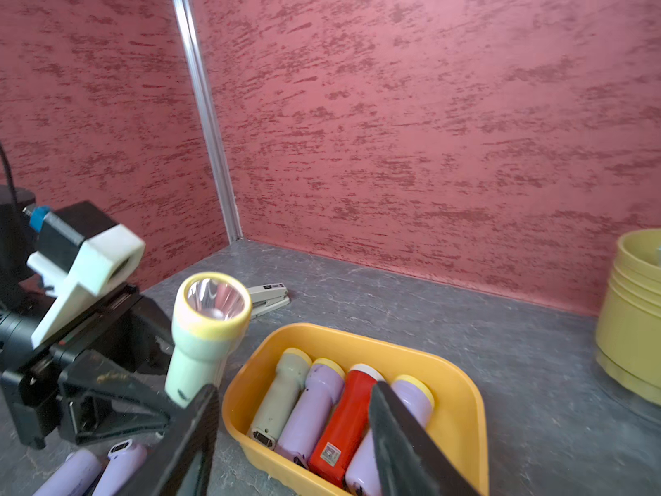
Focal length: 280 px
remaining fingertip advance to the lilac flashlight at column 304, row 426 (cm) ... 12
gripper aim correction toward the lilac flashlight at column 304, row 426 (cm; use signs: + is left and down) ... -1, 20
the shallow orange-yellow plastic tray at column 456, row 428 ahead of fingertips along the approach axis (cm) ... 12
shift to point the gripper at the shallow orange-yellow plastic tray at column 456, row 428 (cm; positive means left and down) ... -17, 21
